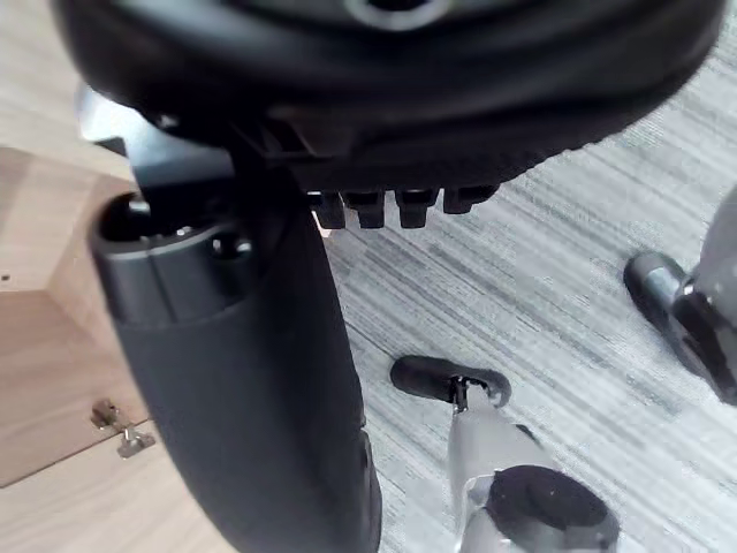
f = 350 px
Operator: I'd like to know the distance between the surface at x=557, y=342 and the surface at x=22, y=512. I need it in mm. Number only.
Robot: 721
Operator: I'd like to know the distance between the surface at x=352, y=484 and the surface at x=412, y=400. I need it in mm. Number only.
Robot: 547
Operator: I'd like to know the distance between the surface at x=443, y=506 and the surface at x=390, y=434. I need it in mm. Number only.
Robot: 147
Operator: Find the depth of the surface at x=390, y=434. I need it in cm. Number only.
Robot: 60
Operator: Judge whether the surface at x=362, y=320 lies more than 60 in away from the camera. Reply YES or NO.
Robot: NO
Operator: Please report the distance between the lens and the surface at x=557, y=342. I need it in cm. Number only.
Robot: 54
